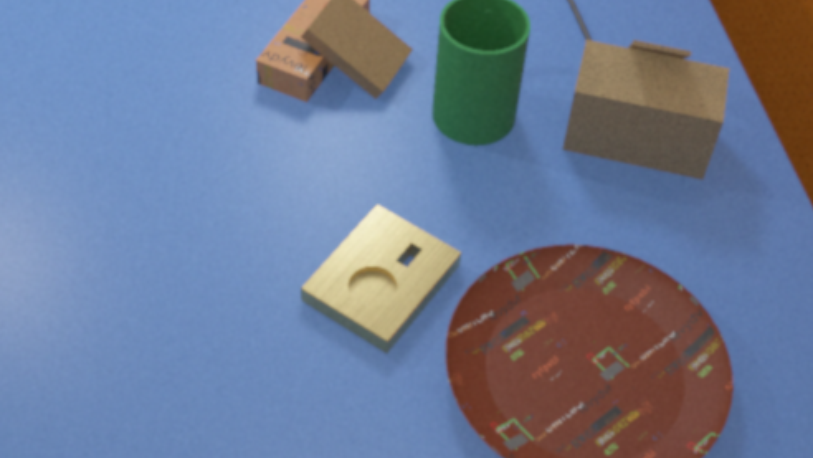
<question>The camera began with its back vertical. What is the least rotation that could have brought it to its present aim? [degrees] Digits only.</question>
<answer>52</answer>
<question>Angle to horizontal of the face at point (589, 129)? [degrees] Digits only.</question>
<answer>90</answer>
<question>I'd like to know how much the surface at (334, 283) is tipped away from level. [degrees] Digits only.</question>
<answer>0</answer>
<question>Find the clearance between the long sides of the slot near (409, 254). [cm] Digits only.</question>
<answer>1</answer>
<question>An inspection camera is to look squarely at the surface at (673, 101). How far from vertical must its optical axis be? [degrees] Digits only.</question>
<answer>1</answer>
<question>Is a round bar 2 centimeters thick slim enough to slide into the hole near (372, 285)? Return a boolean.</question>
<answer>true</answer>
